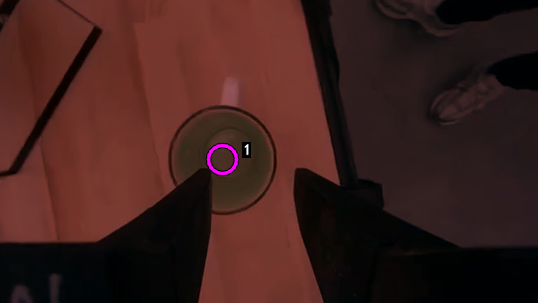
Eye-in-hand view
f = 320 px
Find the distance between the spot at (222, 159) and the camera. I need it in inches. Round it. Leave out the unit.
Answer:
11
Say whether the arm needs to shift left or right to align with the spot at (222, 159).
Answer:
left
